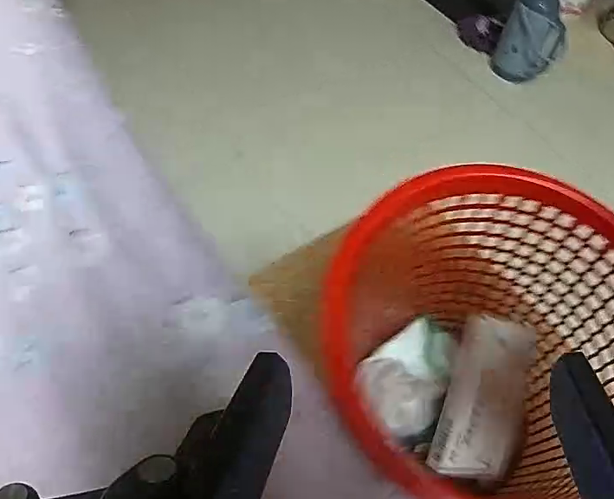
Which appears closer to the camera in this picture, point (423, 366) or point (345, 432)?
point (345, 432)

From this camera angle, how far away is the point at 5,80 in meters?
0.367

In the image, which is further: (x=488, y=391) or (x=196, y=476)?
(x=488, y=391)

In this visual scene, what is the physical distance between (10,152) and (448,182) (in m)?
0.292

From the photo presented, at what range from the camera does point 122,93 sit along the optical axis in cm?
147.9

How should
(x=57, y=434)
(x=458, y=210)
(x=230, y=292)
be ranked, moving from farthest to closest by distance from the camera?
1. (x=458, y=210)
2. (x=230, y=292)
3. (x=57, y=434)

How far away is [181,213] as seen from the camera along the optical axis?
305mm

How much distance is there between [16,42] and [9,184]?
17.2 cm

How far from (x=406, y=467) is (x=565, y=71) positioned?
1.916 m

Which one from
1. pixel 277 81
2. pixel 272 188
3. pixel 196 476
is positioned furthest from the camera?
pixel 277 81

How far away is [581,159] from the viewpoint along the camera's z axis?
145.0cm

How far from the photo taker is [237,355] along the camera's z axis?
25.2cm

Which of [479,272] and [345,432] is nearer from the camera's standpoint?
[345,432]

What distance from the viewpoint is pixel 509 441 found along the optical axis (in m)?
0.331

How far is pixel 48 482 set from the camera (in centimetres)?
21.4

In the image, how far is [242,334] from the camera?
260mm

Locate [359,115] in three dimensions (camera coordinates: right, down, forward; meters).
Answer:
(0.144, -0.379, 1.480)

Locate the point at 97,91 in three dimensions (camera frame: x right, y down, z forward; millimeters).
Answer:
(-160, -112, 363)

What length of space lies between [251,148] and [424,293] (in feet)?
3.531

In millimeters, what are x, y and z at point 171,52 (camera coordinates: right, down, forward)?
(-455, -614, 1595)

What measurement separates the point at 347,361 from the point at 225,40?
63.80 inches

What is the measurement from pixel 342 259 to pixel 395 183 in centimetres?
111.8

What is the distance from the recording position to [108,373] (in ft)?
0.802
